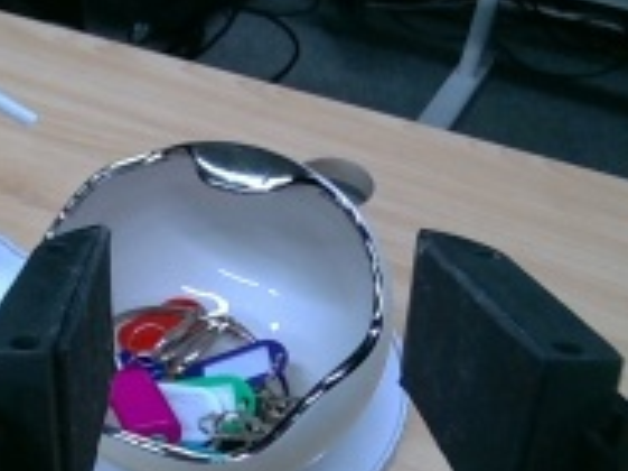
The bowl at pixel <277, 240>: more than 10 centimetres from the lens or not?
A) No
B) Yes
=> B
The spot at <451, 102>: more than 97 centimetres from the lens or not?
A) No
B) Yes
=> B
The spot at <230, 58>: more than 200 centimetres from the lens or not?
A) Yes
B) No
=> B
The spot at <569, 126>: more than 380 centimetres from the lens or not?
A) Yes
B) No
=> B
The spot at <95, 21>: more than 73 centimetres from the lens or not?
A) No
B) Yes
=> B
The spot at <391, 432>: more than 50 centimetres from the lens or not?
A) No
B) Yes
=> A
